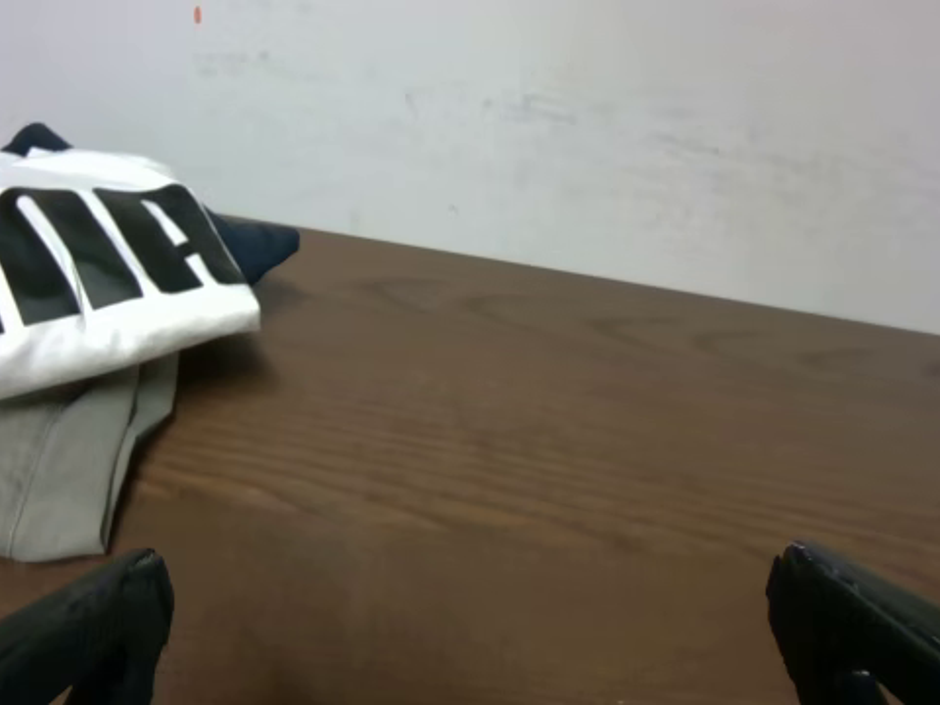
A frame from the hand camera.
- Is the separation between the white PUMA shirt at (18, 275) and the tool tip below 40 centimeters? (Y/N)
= Y.
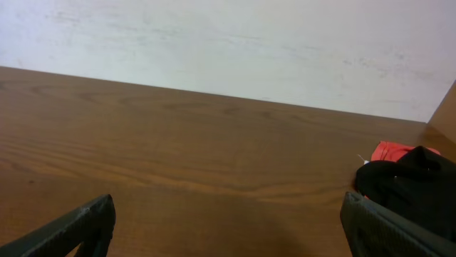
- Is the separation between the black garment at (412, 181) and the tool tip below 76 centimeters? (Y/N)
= Y.
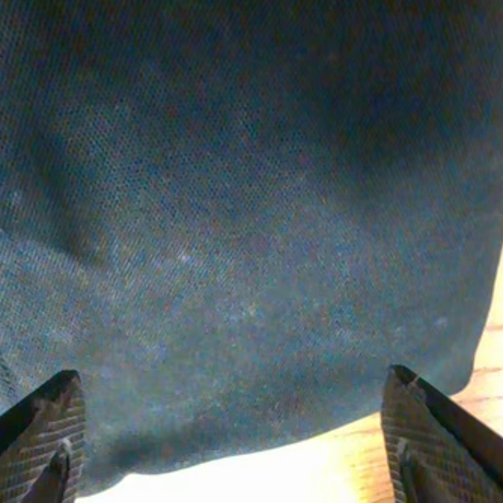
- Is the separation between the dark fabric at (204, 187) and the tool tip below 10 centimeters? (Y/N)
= Y.
